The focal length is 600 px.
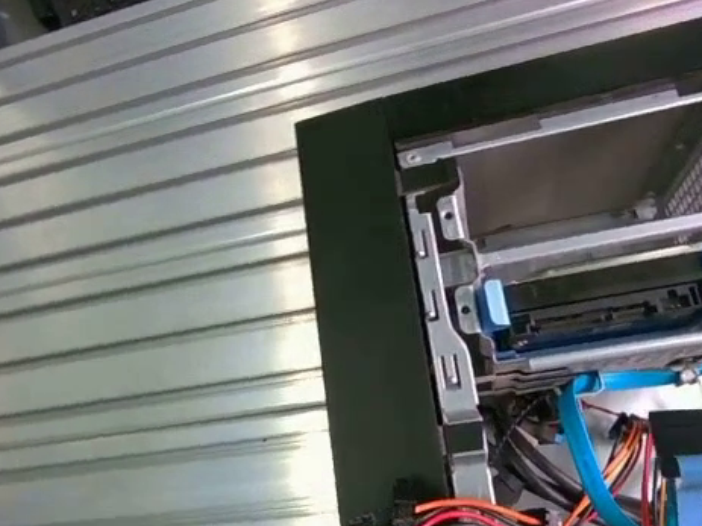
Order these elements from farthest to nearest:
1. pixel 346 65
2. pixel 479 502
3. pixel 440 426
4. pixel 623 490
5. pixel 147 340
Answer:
pixel 346 65, pixel 147 340, pixel 623 490, pixel 440 426, pixel 479 502

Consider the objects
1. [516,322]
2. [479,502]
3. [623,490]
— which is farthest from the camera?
[623,490]

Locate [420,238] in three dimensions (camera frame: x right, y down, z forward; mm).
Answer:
(24, -8, 214)

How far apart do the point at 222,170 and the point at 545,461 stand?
0.30 m

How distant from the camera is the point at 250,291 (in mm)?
414

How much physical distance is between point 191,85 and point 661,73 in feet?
1.19

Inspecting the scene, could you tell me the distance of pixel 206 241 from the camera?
17.04 inches

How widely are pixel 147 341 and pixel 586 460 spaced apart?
0.30 metres

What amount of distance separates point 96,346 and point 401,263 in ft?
1.00

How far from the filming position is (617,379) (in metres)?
0.27

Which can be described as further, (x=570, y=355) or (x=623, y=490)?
(x=623, y=490)

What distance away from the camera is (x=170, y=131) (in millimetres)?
469

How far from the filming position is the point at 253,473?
1.223 feet

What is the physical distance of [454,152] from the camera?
22.2 centimetres

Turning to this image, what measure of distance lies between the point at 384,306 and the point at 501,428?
12.2cm

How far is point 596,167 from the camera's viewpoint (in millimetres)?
304

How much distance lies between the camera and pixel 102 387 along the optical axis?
41.5 centimetres

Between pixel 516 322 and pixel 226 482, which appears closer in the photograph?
pixel 516 322

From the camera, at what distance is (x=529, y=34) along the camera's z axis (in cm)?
42.2

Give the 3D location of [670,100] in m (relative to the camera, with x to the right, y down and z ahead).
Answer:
(0.108, -0.055, 0.210)

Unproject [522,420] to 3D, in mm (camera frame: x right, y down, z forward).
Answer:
(90, 83, 316)

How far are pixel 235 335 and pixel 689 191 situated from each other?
279 millimetres

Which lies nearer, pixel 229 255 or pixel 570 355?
pixel 570 355
